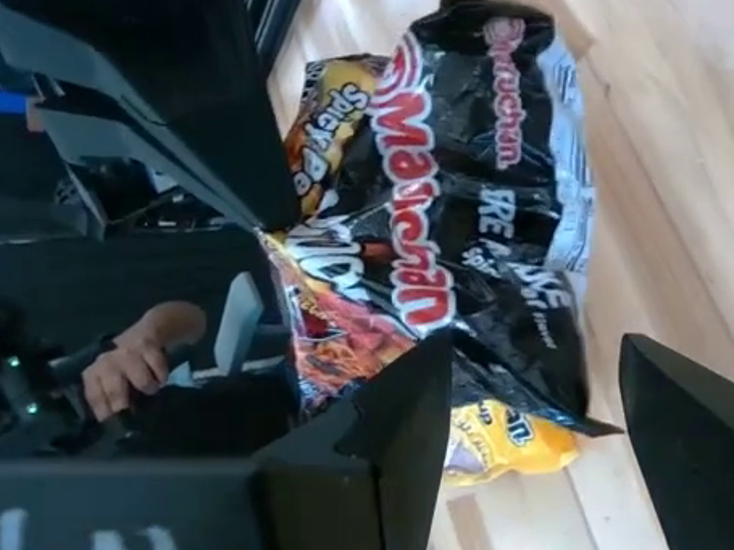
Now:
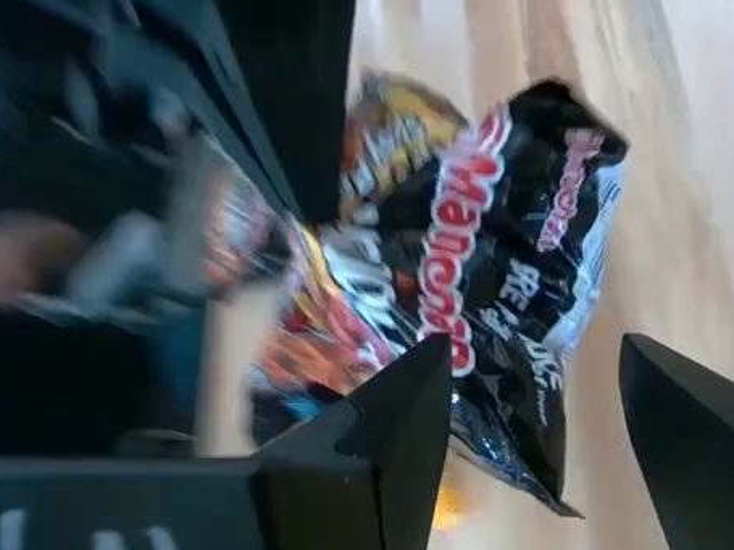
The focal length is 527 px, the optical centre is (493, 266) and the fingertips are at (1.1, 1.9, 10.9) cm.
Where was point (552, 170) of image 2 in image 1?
[483, 78]
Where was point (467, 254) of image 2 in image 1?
[429, 200]
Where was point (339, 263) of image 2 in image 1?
[307, 257]
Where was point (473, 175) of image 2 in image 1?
[405, 118]
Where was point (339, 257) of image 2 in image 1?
[305, 251]
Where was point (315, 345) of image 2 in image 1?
[343, 343]
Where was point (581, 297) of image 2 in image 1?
[571, 202]
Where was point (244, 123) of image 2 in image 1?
[180, 156]
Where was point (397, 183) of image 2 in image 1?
[345, 158]
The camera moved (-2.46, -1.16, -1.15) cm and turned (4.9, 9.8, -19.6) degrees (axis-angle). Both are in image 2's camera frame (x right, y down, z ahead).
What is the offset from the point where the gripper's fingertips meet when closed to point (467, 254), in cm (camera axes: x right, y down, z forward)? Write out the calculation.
Same point in image 1: (429, 200)
Lens distortion: small
Corrected for the turn = (429, 200) rotated by (-4.9, -9.8, 19.6) degrees = (357, 210)
Shift in x = 357 - 467 = -110 px
Pixels from centre = 357 - 493 = -136 px
Depth = (focal length * move right - pixels from centre * move ahead) / shift = (527 * (-2.46) - (-136) * (-1.15)) / (-110) = (-1296.42 - 156.4) / (-110) = -1452.82 / (-110) = 13.2 cm
Right of the camera = (x - centre x) * depth / focal length = (467 - 493) * 13.2 / 527 = -0.7 cm
Down from the camera = (y - centre y) * depth / focal length = (254 - 266) * 13.2 / 527 = -0.3 cm
From the fingertips = (right, down, depth) - fingertips = (-0.7, -0.3, 13.2) - (1.1, 1.9, 10.9) = (-1.8, -2.2, 2.3) cm
Between the fingers? no
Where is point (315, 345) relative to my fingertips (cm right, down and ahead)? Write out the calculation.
Same point in image 1: (343, 343)
Lens distortion: small
Corrected for the turn = (343, 343) rotated by (-4.9, -9.8, 19.6) degrees = (211, 320)
Shift in x = 211 - 315 = -104 px
Pixels from centre = 211 - 493 = -282 px
Depth = (focal length * move right - pixels from centre * move ahead) / shift = (527 * (-2.46) - (-282) * (-1.15)) / (-104) = (-1296.42 - 324.3) / (-104) = -1620.72 / (-104) = 15.6 cm
Right of the camera = (x - centre x) * depth / focal length = (315 - 493) * 15.6 / 527 = -5.3 cm
Down from the camera = (y - centre y) * depth / focal length = (345 - 266) * 15.6 / 527 = 2.3 cm
From the fingertips = (right, down, depth) - fingertips = (-5.3, 2.3, 15.6) - (1.1, 1.9, 10.9) = (-6.4, 0.4, 4.7) cm
Between the fingers? no
